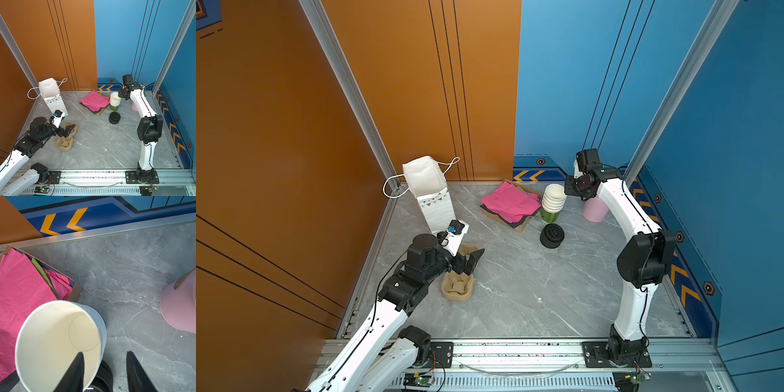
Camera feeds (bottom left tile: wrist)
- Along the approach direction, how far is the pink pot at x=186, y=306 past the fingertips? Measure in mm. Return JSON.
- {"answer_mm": 74}
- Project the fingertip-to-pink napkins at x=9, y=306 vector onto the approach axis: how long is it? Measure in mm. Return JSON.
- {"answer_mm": 177}
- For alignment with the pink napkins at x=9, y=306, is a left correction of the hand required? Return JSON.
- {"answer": true}
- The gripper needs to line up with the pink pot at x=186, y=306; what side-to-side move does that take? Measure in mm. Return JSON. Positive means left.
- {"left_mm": -113}
